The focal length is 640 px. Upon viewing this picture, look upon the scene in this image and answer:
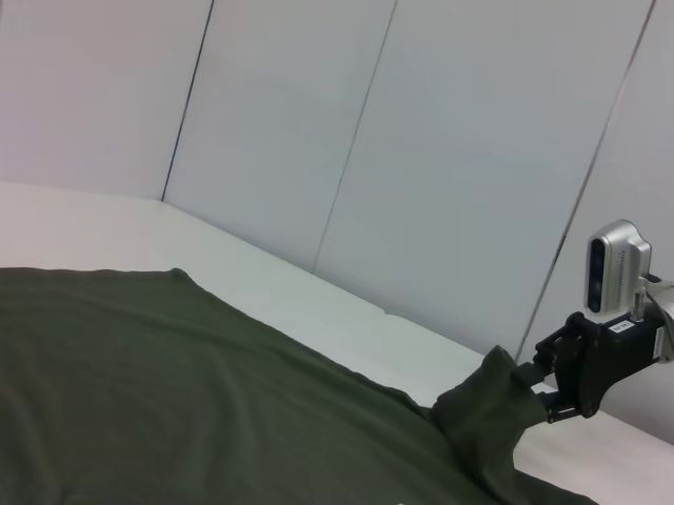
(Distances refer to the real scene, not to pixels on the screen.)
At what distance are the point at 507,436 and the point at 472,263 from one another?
484 millimetres

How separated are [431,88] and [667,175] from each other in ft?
1.20

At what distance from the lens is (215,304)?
2.515 ft

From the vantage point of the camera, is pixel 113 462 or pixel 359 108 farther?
pixel 359 108

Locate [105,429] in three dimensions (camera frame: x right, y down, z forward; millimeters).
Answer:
(-150, 116, 434)

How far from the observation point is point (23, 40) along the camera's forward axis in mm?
978

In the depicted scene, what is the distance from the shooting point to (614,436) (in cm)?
78.1

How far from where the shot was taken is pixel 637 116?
866mm

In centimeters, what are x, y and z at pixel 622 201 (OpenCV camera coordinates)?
(39.6, -7.5, 87.6)

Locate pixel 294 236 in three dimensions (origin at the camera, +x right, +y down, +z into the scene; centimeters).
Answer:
(-6.4, -3.8, 116.2)

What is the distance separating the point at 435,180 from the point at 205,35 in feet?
1.83

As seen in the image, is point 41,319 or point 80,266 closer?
point 41,319

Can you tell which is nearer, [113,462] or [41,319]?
[113,462]

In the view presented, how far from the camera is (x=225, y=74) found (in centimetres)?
122.8

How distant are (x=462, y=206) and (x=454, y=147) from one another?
0.09 meters

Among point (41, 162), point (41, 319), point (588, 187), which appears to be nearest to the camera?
point (41, 319)

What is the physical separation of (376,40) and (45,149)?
577 mm

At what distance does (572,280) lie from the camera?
91.0 centimetres

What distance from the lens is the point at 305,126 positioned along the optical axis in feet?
3.75

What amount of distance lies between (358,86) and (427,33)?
0.14 m

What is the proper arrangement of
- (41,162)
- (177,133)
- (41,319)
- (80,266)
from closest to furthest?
1. (41,319)
2. (80,266)
3. (41,162)
4. (177,133)

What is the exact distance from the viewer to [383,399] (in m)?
0.62

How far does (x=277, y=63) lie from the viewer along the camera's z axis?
1171 mm
